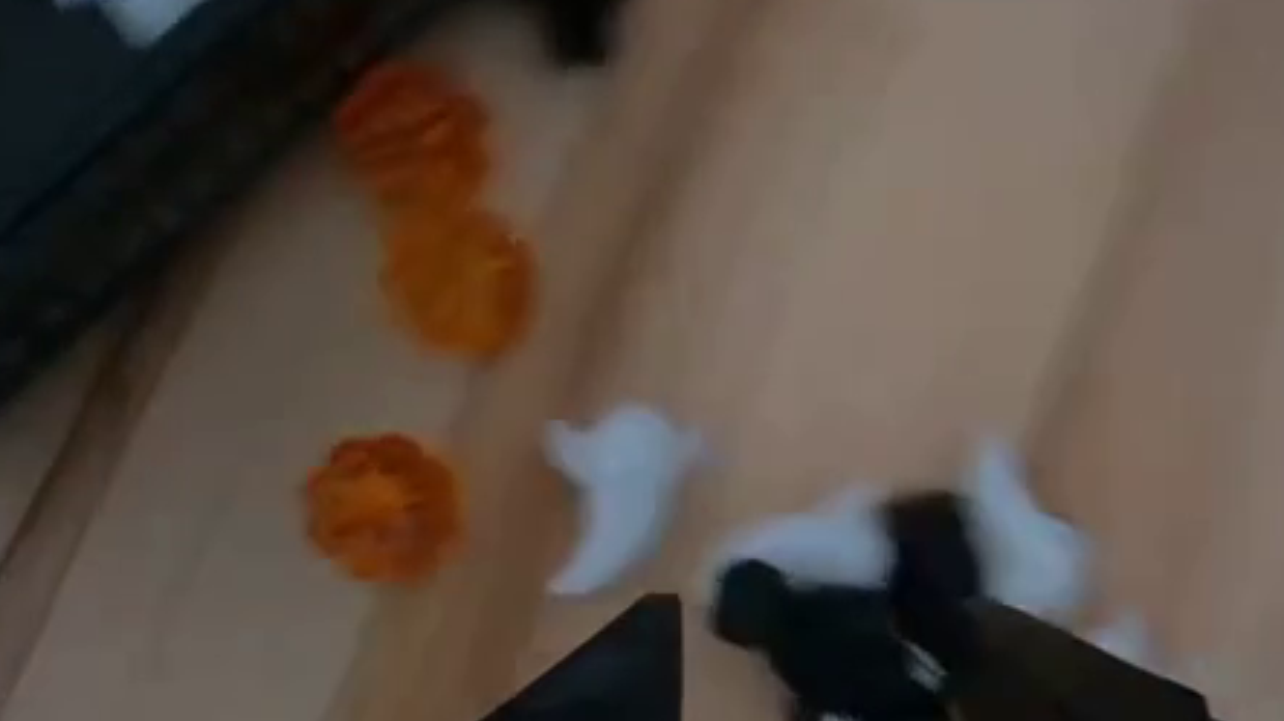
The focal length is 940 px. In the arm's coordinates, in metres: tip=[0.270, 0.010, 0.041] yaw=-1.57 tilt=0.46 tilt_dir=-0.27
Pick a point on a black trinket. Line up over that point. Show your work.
Black trinket: at (856, 679)
Spot straight below the gripper: (788, 630)
Error right in the picture ≈ 0.011 m
Error up in the picture ≈ -0.007 m
Picture right, in the arm's axes = (cos(yaw), sin(yaw)) = (cos(-1.57), sin(-1.57)) = (0.001, -1.000)
Picture up, in the arm's axes = (-sin(yaw), cos(yaw)) = (1.000, 0.001)
Move = error right × picture right + error up × picture up = 0.011 × (0.001, -1.000) + (-0.007) × (1.000, 0.001) = (-0.007, -0.011) m
Target = tip + move = (0.270, 0.010) + (-0.007, -0.011) = (0.263, -0.001) m
Length of the move = √((-0.007)² + (-0.011)²) = 0.013 m
Lined up already (within 0.02 m)? 0.013 < 0.02, so yes
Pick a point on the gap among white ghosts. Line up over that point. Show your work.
Gap among white ghosts: at (694, 548)
Spot straight below the gripper: (788, 630)
Error right in the picture ≈ -0.014 m
Error up in the picture ≈ 0.013 m
Picture right, in the arm's axes = (cos(yaw), sin(yaw)) = (cos(-1.57), sin(-1.57)) = (0.001, -1.000)
Picture up, in the arm's axes = (-sin(yaw), cos(yaw)) = (1.000, 0.001)
Move = error right × picture right + error up × picture up = -0.014 × (0.001, -1.000) + 0.013 × (1.000, 0.001) = (0.013, 0.014) m
Target = tip + move = (0.270, 0.010) + (0.013, 0.014) = (0.283, 0.024) m
Length of the move = √(0.013² + 0.014²) = 0.019 m
Lined up already (within 0.02 m)? 0.019 < 0.02, so yes
